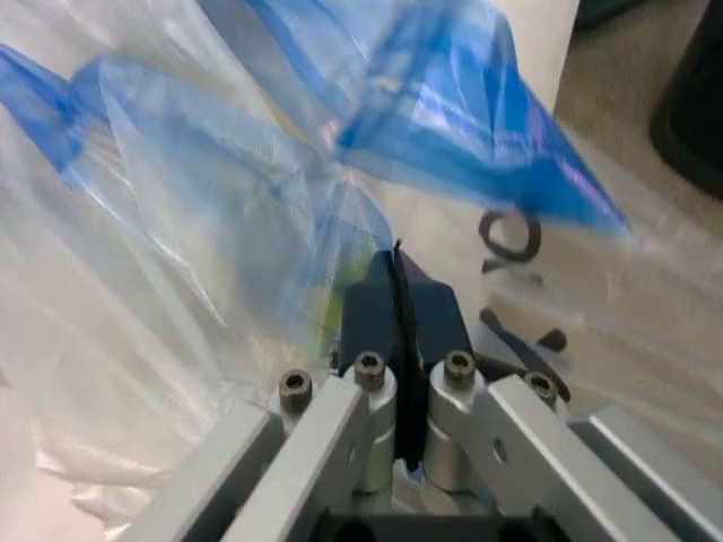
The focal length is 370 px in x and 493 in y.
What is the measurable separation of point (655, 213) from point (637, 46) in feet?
1.03

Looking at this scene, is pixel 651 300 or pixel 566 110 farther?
pixel 566 110

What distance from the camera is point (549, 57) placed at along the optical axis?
1.700 ft

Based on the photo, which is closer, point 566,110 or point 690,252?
point 690,252

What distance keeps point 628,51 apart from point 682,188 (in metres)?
0.27

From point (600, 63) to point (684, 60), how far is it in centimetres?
19.9

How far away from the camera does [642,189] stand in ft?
2.04

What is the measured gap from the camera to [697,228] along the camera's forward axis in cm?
57.4

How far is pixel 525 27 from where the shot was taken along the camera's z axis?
0.45 meters

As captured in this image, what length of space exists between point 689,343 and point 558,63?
1.150 ft

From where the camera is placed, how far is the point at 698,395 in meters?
0.48

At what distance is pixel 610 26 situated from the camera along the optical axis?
2.532 feet

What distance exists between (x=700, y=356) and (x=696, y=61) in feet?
1.05

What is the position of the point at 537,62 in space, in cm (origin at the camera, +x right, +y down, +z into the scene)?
(24.6, -22.0, 50.8)

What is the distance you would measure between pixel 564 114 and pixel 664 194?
0.675 ft

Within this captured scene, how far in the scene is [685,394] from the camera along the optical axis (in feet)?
1.59

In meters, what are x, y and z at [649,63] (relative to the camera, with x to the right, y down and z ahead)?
(0.568, -0.310, 0.719)

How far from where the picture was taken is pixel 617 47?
0.75 metres

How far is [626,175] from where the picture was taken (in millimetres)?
639

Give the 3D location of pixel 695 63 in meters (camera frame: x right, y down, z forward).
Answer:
(0.491, -0.231, 0.538)
